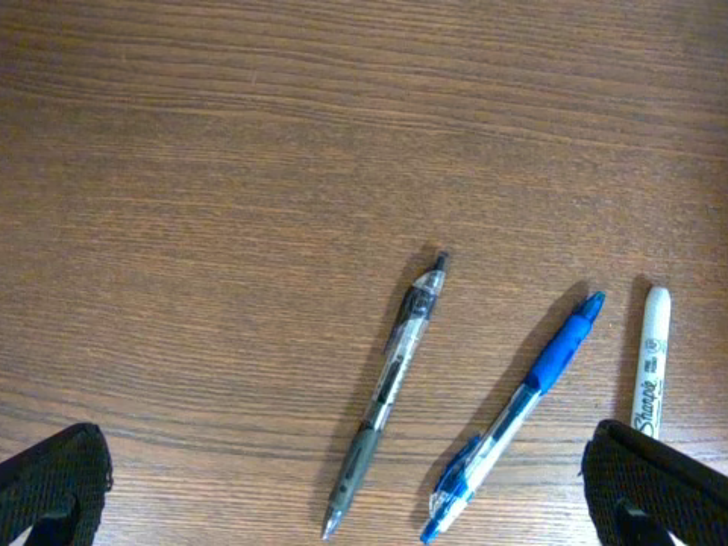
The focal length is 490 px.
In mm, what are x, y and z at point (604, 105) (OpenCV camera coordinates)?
(120, -84, 248)

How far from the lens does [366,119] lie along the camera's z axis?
24.1 cm

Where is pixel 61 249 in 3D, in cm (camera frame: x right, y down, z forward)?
(-14.5, -1.1, 23.1)

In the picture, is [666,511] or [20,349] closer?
[666,511]

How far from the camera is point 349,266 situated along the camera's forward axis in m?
0.238

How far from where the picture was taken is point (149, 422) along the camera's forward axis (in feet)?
0.755

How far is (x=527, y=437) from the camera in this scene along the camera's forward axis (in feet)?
0.786

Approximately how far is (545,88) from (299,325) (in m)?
0.169

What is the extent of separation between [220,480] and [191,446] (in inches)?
0.82

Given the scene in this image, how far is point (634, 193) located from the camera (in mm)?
247

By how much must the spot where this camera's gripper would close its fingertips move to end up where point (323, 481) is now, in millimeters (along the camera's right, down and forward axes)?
(-16, 65, 139)

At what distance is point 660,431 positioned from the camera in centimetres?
24.3

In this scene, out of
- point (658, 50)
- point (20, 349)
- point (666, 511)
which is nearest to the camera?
point (666, 511)

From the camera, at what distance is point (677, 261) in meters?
0.247

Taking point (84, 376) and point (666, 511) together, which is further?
point (84, 376)

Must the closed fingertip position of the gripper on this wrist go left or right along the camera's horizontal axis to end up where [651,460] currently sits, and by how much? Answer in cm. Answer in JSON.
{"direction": "right", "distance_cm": 4.7}

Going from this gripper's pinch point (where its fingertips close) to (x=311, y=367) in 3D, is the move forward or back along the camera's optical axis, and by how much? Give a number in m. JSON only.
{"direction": "forward", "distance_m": 0.140}

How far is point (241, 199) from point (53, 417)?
136 millimetres

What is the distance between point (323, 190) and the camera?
0.239 m

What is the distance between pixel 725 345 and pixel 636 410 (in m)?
0.059

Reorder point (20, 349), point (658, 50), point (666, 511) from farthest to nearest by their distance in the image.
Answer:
point (658, 50), point (20, 349), point (666, 511)

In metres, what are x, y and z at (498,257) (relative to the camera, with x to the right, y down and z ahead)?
(0.065, -0.008, 0.242)

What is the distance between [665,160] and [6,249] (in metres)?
0.326

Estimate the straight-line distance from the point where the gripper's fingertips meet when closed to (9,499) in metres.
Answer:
0.054

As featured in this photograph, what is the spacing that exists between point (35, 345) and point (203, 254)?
90mm

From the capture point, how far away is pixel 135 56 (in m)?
0.236
